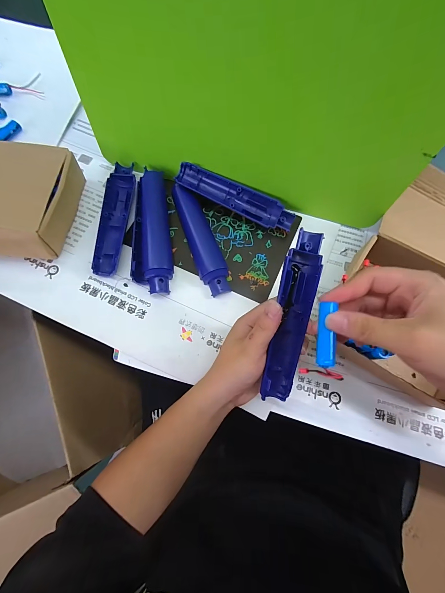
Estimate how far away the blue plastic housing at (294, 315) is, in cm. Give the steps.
Edges: (310, 232), (273, 397)
True size ≈ 16.9 cm
Apparent size = sqrt((310 - 273)^2 + (397 - 232)^2) = 169 px
Focal length ≈ 270 px
Distance from the camera = focal length * true size / apparent size = 270 * 16.9 / 169 = 27.0 cm
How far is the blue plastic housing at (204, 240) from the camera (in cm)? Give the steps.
Edges: (176, 183), (222, 294)
True size ≈ 16.1 cm
Apparent size = sqrt((222 - 176)^2 + (294 - 183)^2) = 120 px
Distance from the camera = focal length * true size / apparent size = 270 * 16.1 / 120 = 36.2 cm
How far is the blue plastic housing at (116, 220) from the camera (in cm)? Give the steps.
Edges: (123, 166), (103, 276)
True size ≈ 15.5 cm
Apparent size = sqrt((123 - 103)^2 + (276 - 166)^2) = 112 px
Distance from the camera = focal length * true size / apparent size = 270 * 15.5 / 112 = 37.4 cm
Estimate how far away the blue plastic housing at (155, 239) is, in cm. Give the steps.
Edges: (152, 170), (152, 294)
True size ≈ 16.4 cm
Apparent size = 294 - 170 = 124 px
Distance from the camera = focal length * true size / apparent size = 270 * 16.4 / 124 = 35.7 cm
